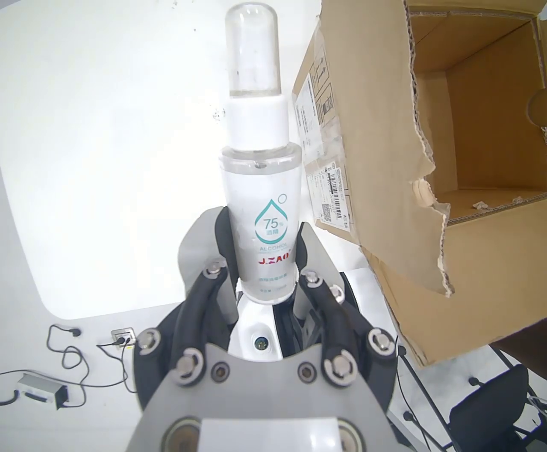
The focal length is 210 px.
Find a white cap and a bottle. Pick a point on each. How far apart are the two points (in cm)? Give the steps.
White cap: at (257, 115), depth ≈ 8.2 cm
Bottle: at (261, 168), depth ≈ 8.8 cm
Difference across the image ≈ 2.1 cm
Depth difference = 8.8 − 8.2 = 0.6 cm
Total distance = √(difference across the image² + depth difference²) = √(2.1² + 0.6²) = 2.2 cm
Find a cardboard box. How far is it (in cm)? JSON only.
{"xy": [479, 137], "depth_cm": 31.6}
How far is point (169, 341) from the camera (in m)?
0.07
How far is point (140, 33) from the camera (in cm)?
30.8
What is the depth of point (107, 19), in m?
0.30
